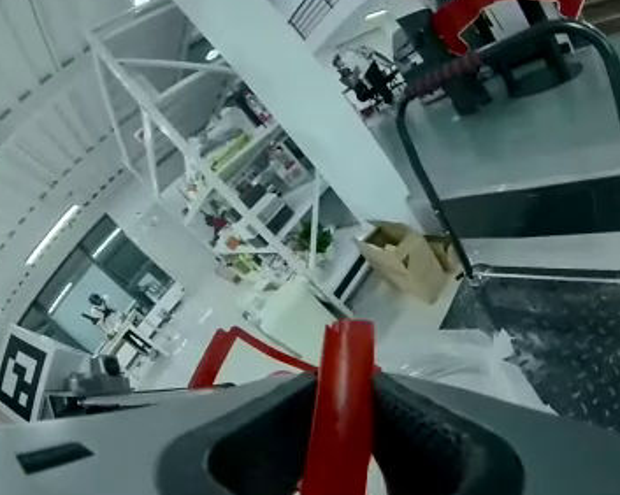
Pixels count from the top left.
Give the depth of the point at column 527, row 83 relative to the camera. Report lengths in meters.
1.298
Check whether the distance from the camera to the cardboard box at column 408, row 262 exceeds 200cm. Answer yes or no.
No
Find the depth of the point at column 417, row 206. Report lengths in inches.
50.7
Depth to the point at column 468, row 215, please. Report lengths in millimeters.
629
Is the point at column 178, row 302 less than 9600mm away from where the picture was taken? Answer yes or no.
Yes
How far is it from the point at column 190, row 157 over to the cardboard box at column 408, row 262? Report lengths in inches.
39.6
